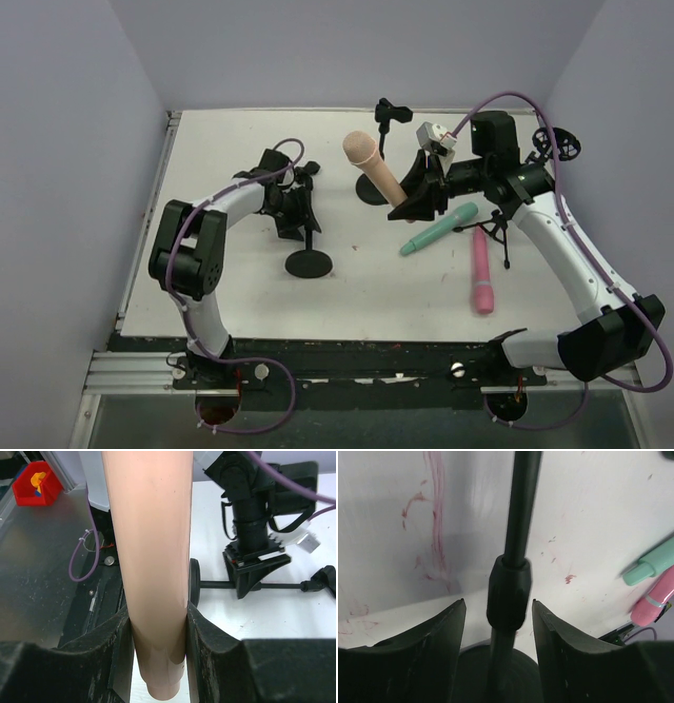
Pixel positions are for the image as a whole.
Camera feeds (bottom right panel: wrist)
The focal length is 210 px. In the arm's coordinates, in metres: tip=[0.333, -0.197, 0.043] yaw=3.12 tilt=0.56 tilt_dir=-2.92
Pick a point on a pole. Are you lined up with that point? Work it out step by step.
Pole: at (511, 577)
Spot straight below the gripper: (483, 584)
Offset right in the image ≈ -0.004 m
Offset up in the image ≈ 0.047 m
Image right, in the arm's axes = (cos(yaw), sin(yaw)) = (cos(3.12), sin(3.12)) = (-1.000, 0.022)
Image up, in the arm's axes = (-sin(yaw), cos(yaw)) = (-0.022, -1.000)
Move = offset right · image right + offset up · image up = -0.004 · (-1.000, 0.022) + 0.047 · (-0.022, -1.000) = (0.003, -0.047) m
New position = tip + move = (0.333, -0.197) + (0.003, -0.047) = (0.336, -0.244) m
Length of the move = √(0.003² + (-0.047)²) = 0.047 m
Lined up (within 0.02 m)? 0.047 ≥ 0.02, so no
